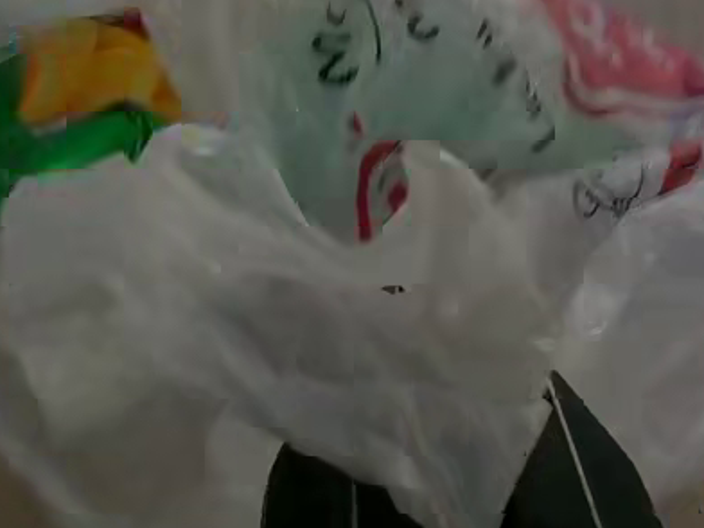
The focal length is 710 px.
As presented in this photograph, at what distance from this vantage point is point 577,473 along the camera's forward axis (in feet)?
0.207

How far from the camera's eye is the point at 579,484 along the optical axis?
0.062 m

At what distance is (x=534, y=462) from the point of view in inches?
2.55

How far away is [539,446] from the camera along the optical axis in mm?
66
